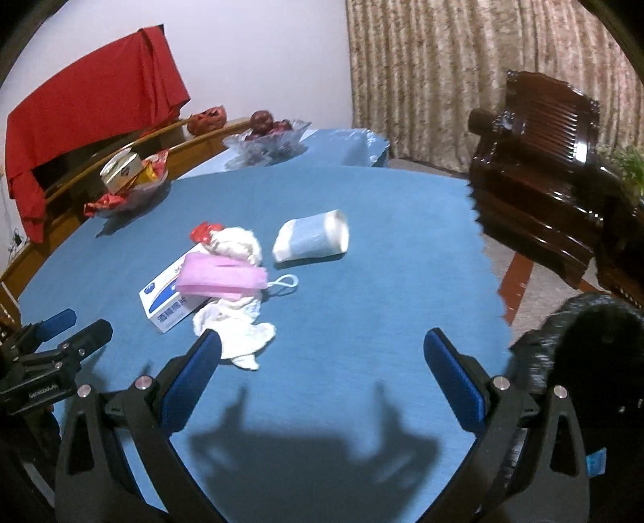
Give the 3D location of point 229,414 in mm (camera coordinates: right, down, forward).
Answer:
(-76, 122, 162)

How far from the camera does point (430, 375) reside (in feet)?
0.57

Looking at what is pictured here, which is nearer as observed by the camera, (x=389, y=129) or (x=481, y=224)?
(x=481, y=224)

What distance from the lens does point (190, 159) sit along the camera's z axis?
1127 millimetres

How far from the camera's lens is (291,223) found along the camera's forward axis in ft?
1.00

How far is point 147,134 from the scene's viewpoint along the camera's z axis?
896 millimetres

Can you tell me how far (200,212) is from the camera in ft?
1.47

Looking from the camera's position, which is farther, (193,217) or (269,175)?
(269,175)

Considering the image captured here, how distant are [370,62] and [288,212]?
91.05 inches

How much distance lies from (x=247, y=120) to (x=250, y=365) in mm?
1496

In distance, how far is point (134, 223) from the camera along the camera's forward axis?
1.598ft

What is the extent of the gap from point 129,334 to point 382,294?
0.31 m

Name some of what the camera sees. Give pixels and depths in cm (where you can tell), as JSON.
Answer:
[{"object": "chair", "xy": [539, 169]}, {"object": "counter", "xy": [362, 201], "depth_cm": 38.9}]

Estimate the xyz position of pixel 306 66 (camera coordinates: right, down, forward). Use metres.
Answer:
(-0.147, -1.713, 1.629)

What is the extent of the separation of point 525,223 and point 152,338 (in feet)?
4.40

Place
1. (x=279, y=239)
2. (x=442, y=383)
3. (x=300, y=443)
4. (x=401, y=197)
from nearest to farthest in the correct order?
(x=442, y=383) < (x=300, y=443) < (x=279, y=239) < (x=401, y=197)

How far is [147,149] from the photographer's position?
96.4cm

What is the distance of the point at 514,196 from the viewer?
860mm
